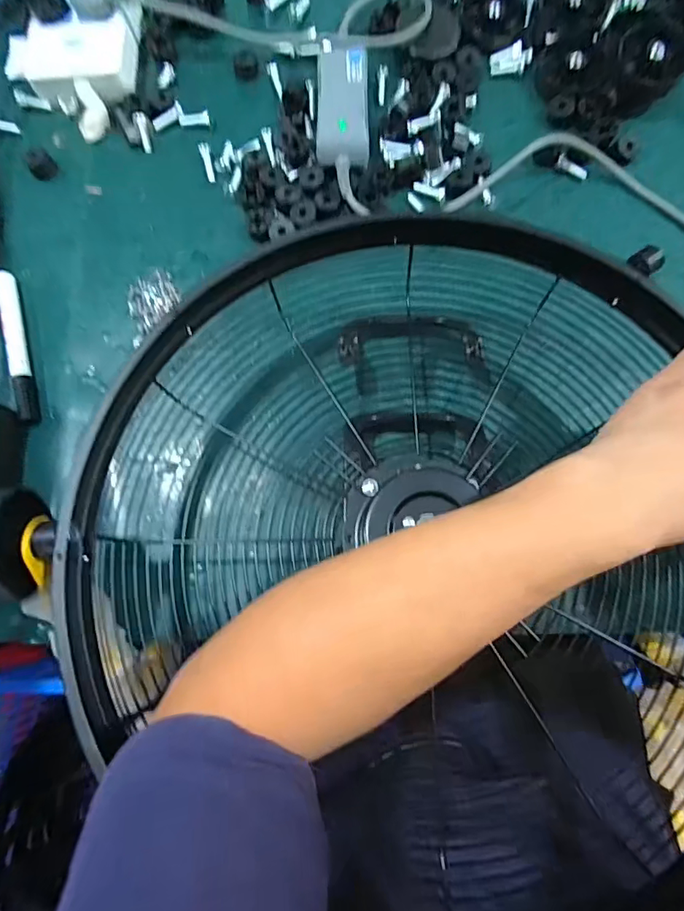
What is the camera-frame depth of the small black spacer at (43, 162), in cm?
47.6
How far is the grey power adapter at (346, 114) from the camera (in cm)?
47.3
